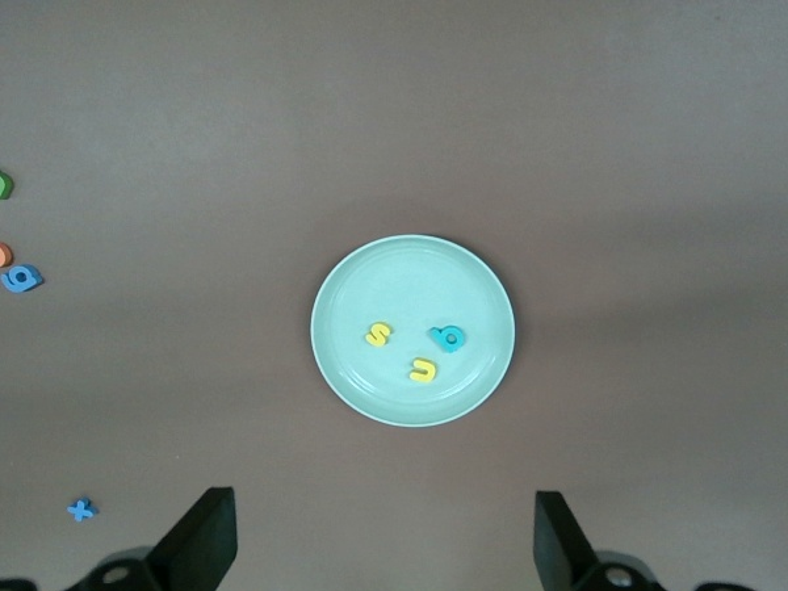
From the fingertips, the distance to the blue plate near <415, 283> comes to 350 mm.
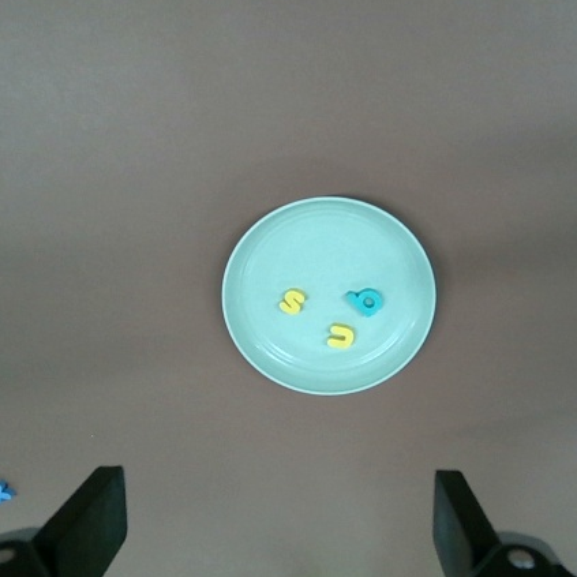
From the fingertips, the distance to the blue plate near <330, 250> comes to 348 mm.
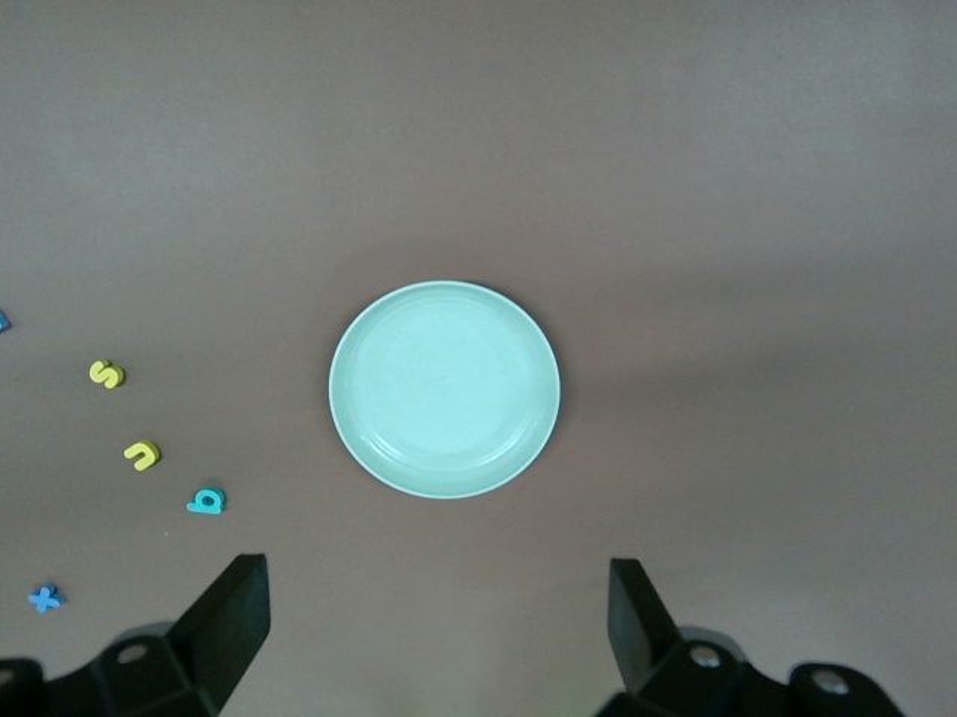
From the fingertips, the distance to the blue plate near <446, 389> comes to 359 mm.
